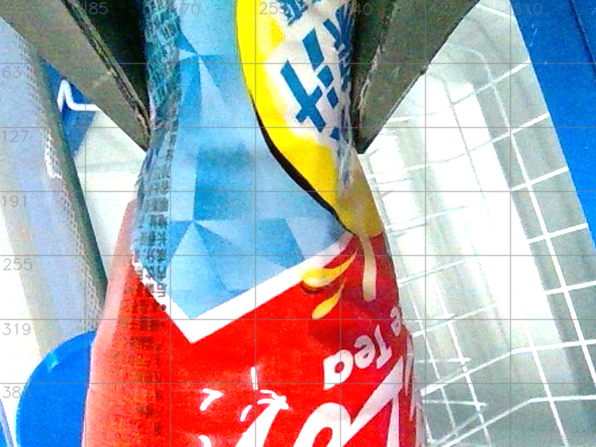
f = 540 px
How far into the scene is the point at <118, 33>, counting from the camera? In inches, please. 3.1 inches
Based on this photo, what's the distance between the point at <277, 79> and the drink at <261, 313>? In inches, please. 1.2 inches
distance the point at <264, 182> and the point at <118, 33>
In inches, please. 1.2 inches
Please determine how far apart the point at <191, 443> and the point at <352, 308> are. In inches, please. 1.1 inches
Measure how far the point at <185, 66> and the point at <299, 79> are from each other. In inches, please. 0.6 inches
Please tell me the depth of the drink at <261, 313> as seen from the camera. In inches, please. 2.7 inches
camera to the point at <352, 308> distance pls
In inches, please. 3.0 inches
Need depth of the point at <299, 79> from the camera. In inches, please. 2.8 inches
